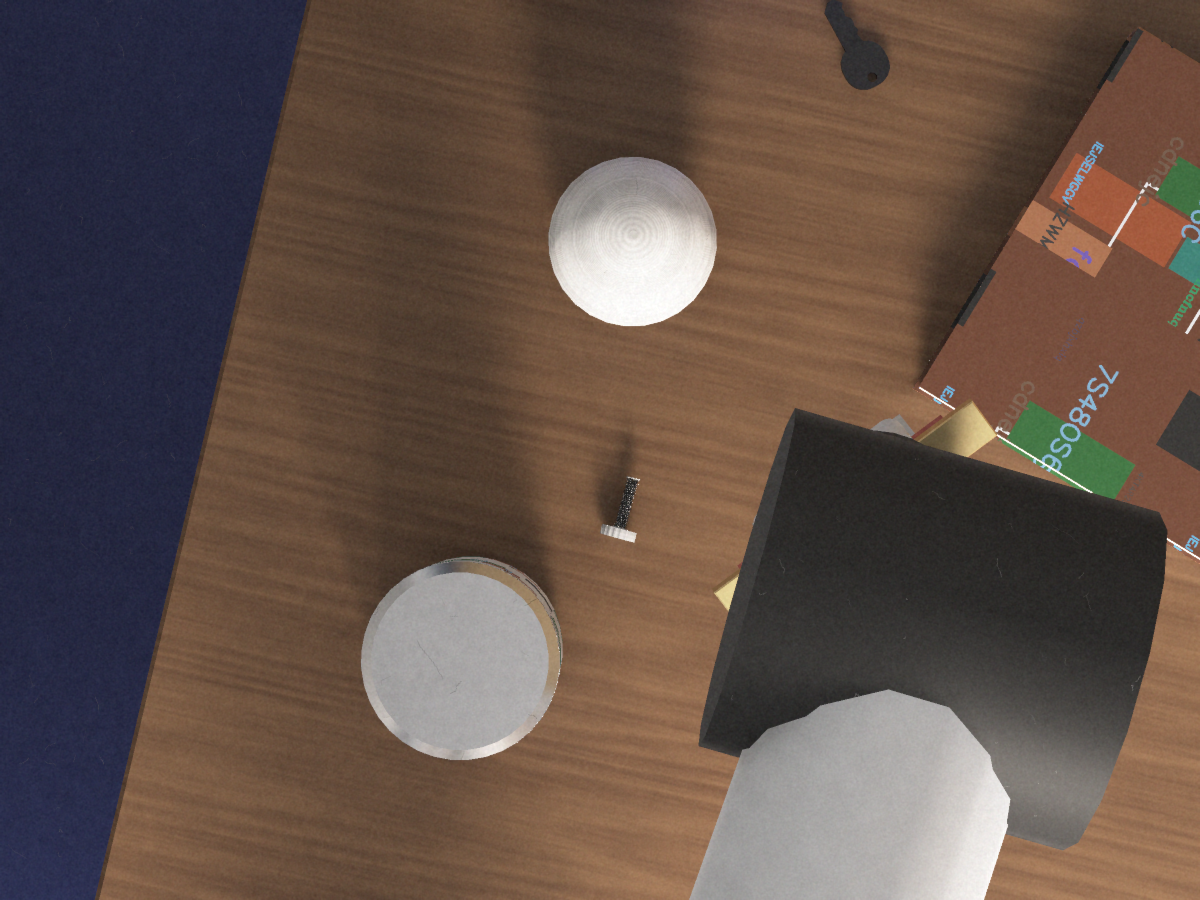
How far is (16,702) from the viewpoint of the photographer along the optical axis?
2.057 metres

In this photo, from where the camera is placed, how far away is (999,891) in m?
1.335

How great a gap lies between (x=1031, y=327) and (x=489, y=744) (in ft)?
0.911

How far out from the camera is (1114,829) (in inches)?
52.57

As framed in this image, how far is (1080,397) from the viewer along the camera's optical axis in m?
1.310

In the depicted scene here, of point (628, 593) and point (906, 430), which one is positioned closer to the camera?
point (906, 430)

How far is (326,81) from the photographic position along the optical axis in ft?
4.395

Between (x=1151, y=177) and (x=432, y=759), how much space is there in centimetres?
37.0

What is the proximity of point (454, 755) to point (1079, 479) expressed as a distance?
27.7 centimetres

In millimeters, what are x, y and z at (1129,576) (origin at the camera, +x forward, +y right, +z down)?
(948, 152, 36)

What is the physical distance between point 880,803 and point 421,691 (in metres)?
0.329

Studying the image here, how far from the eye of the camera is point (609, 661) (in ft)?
4.384

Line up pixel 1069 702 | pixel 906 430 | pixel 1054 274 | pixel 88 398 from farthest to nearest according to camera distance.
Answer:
pixel 88 398 → pixel 1054 274 → pixel 906 430 → pixel 1069 702

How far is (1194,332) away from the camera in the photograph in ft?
4.301

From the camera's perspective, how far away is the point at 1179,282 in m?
1.311

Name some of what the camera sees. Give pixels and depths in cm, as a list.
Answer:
- key (857, 51): 133.7 cm
- ball (632, 241): 127.2 cm

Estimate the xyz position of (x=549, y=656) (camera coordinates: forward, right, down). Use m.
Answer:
(1.227, -0.019, 0.077)
